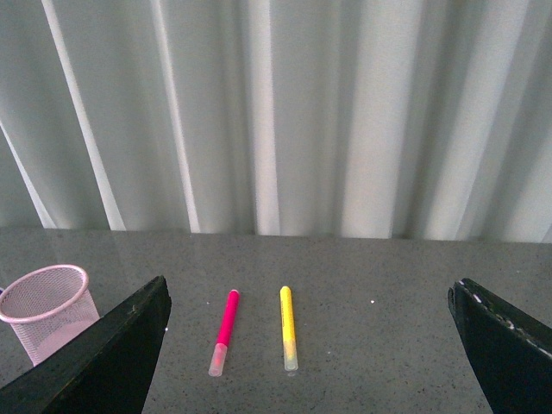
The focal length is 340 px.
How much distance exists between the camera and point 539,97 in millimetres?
521

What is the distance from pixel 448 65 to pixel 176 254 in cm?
53.5

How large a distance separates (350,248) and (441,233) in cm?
17.2

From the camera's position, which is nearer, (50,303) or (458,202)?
(50,303)

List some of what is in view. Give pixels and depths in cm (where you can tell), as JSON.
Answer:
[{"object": "cup", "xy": [45, 312]}, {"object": "pink pen", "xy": [223, 331], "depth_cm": 44.1}]

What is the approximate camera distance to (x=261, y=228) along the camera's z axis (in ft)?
2.141

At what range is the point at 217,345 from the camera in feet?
1.389

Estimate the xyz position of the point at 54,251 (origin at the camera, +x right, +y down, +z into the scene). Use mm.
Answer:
(-404, 73, 620)

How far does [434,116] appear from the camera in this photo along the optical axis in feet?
1.829

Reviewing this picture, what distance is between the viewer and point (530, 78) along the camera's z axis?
19.88 inches

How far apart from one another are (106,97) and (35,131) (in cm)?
15.6

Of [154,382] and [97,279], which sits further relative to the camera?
[97,279]

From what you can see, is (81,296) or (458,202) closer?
(81,296)

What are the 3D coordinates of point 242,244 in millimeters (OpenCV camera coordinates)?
(-62, 61, 630)

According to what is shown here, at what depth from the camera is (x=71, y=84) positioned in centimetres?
51.5

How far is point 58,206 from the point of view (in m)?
0.672

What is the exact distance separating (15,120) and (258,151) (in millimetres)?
405

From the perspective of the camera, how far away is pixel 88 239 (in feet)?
2.137
